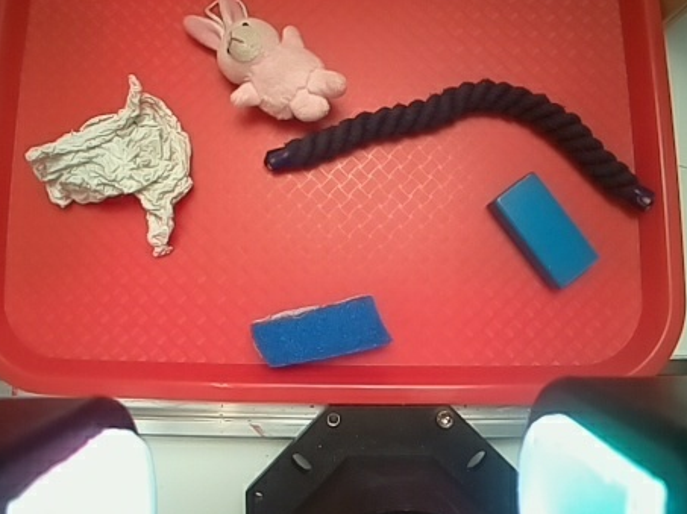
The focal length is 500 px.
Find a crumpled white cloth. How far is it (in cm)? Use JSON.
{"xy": [111, 159], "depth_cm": 31.7}
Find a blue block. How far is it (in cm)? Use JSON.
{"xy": [542, 229], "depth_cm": 30.8}
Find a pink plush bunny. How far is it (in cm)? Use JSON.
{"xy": [267, 64], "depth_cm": 31.0}
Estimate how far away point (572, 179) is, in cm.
32.4
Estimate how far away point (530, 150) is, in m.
0.327
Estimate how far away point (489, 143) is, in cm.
32.8
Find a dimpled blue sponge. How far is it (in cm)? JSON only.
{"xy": [322, 332], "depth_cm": 29.8}
